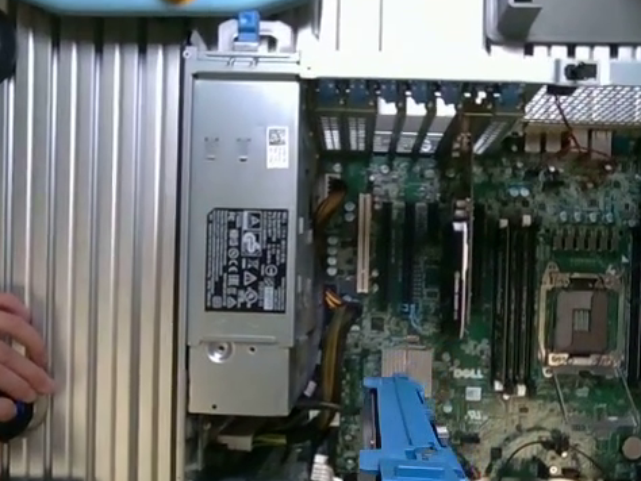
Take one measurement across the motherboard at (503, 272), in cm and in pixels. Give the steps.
Actual size: about 27.9 cm
Edges: (503, 152), (503, 461)
Size in pixels = 461 - 152 = 309 px
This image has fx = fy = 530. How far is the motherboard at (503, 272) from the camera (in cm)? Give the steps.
Depth = focal length * actual size / size in pixels = 530 * 27.9 / 309 = 47.9 cm
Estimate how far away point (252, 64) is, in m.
0.325
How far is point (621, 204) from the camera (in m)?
0.477
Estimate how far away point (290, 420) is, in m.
0.451
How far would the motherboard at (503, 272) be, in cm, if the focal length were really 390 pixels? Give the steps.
Depth = focal length * actual size / size in pixels = 390 * 27.9 / 309 = 35.2 cm
